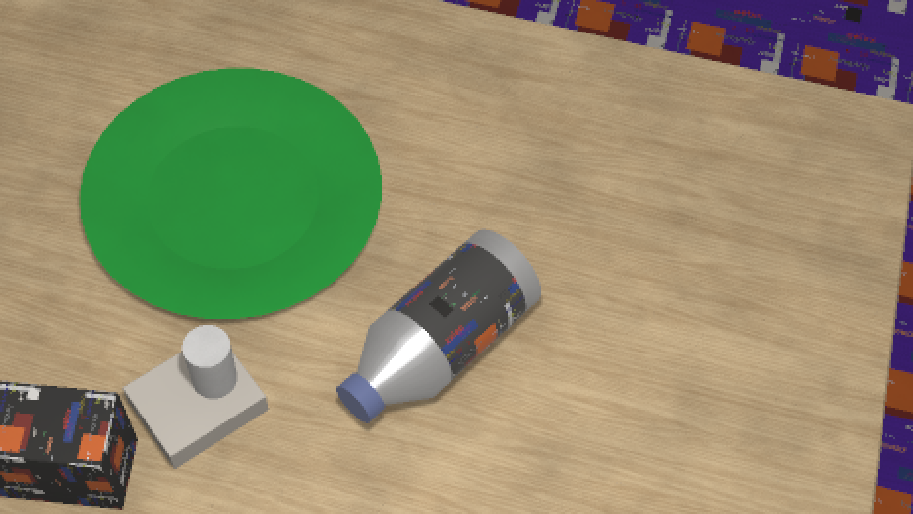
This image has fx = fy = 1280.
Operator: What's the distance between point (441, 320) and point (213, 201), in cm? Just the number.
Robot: 20.7
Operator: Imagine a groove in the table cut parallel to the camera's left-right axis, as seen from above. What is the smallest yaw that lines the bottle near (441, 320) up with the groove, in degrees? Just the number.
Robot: 47
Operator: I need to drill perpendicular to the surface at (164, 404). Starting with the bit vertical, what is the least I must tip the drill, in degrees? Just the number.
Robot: 0
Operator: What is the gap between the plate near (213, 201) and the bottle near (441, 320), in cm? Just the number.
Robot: 5.1
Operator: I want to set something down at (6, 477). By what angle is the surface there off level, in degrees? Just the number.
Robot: 90
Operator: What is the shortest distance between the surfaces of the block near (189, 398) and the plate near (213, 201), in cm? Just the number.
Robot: 1.1
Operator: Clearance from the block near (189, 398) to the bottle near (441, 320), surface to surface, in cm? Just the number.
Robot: 4.6
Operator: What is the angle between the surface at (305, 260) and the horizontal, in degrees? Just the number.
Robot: 14
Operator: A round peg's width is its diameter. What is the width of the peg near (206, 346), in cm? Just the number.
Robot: 2.9
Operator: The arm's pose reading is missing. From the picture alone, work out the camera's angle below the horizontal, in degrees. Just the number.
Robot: 58
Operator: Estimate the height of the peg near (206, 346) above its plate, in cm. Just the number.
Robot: 4.5
